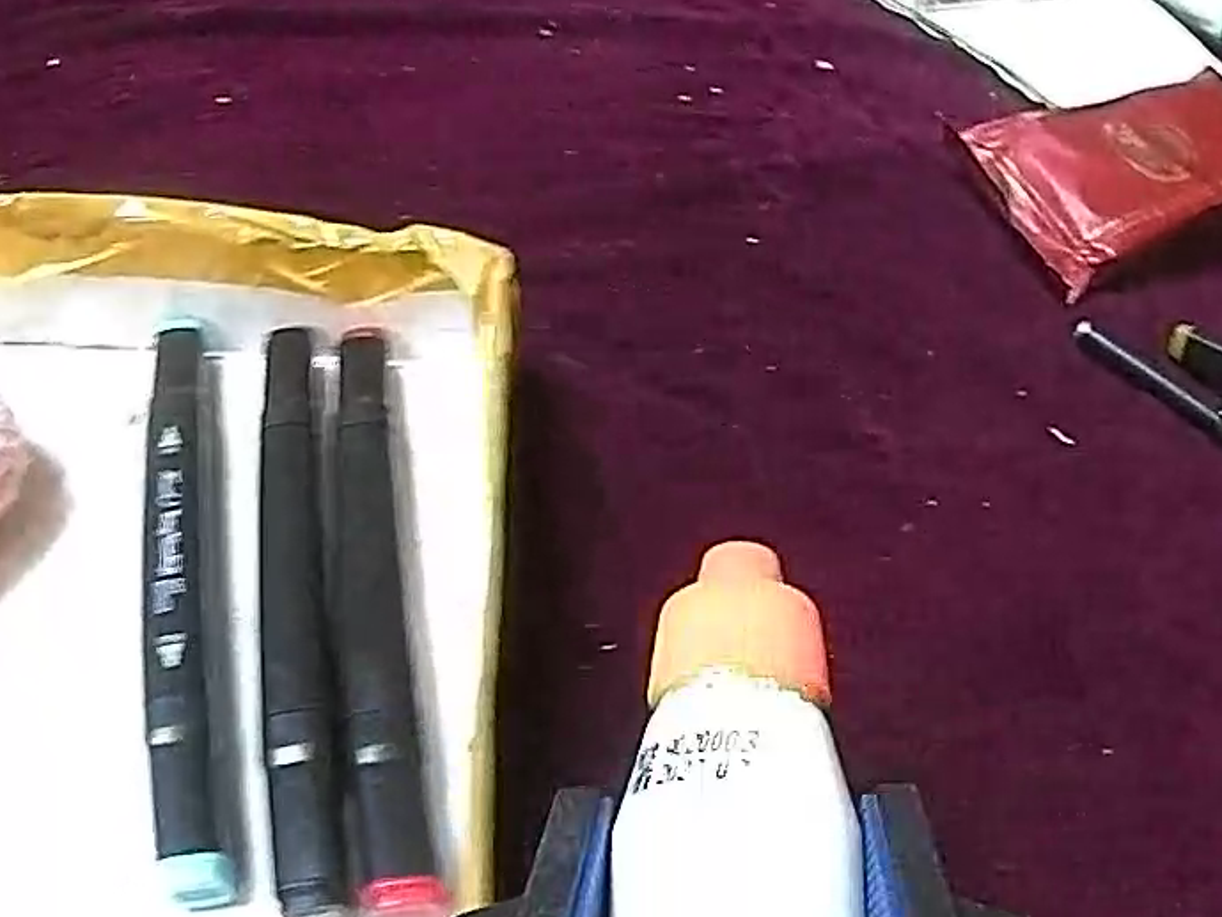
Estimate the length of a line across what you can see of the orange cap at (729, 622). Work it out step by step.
True size ≈ 1.9 cm
Opposite edges: (659, 622), (821, 623)
Size in pixels = sqrt((821 - 659)^2 + (623 - 622)^2) = 162 px
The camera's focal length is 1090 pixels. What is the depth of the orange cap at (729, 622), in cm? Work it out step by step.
Distance from the camera = focal length * true size / size in pixels = 1090 * 1.9 / 162 = 12.8 cm
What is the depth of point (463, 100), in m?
0.356
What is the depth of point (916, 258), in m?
0.341
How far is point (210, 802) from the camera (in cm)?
16.5
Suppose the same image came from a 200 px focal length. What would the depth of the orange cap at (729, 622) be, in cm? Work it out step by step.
Distance from the camera = focal length * true size / size in pixels = 200 * 1.9 / 162 = 2.3 cm
